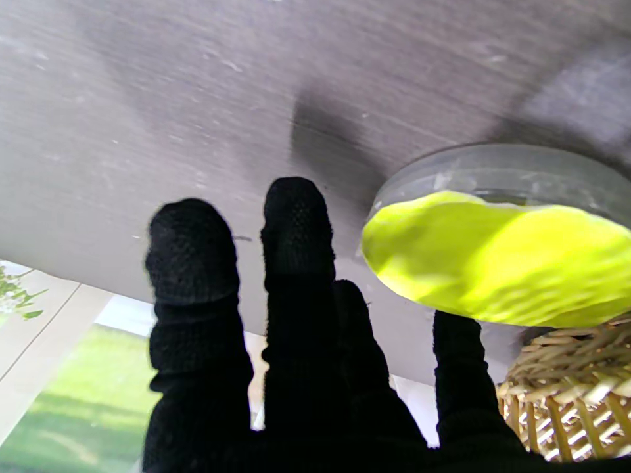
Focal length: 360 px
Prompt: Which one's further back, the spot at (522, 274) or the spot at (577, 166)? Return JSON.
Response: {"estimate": "spot at (522, 274)"}

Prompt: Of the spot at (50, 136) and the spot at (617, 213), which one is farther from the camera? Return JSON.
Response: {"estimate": "spot at (50, 136)"}

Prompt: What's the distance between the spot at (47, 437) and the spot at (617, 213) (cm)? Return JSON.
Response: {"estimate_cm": 50.4}

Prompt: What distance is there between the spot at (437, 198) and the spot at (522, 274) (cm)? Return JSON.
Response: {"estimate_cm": 4.2}

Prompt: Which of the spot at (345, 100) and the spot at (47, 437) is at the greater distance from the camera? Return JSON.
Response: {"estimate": "spot at (47, 437)"}

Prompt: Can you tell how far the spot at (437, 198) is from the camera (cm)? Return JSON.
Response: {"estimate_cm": 8.8}

